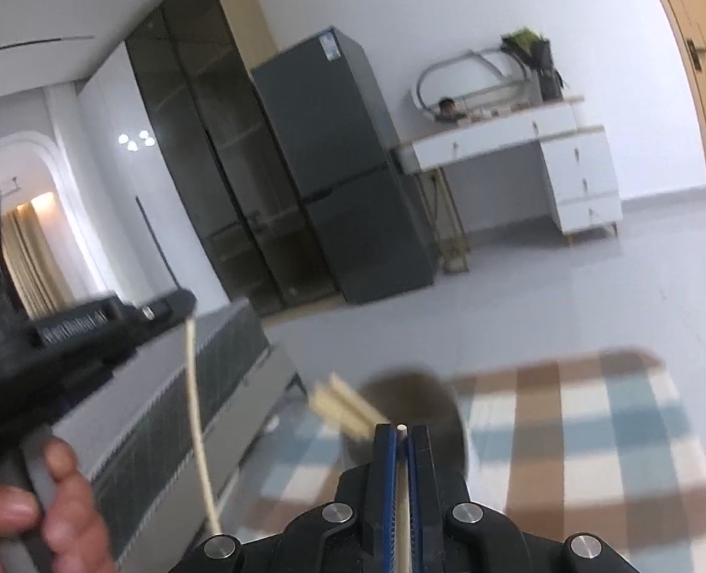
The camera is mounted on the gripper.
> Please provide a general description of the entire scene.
The photo shows a tilted view of an indoor room with a light floor, pale walls and several pieces of furniture along the far side. In the foreground, a black gripper holds a thin, light-coloured stick above a checked surface in brown, blue and cream, where a dark round container stands. At the left, a hand is visible beside another black device, near a second thin stick.
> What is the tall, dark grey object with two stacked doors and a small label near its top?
It is a refrigerator.
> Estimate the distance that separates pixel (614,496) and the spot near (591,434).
Roughly 0.09 m.
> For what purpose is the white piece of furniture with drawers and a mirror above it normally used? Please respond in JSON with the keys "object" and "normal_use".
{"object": "dressing table", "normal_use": "grooming in front of the mirror and storing personal items"}
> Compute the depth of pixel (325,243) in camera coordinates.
Roughly 1.94 m.
